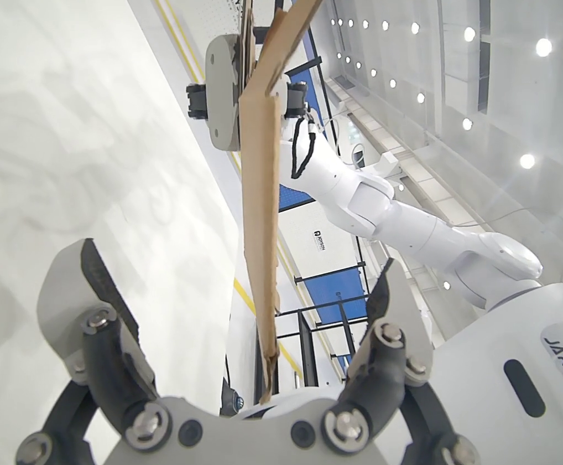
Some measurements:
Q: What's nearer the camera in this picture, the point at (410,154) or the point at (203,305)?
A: the point at (203,305)
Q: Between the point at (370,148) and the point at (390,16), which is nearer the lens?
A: the point at (390,16)
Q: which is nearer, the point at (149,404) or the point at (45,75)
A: the point at (149,404)
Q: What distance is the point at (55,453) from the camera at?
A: 5.1 cm
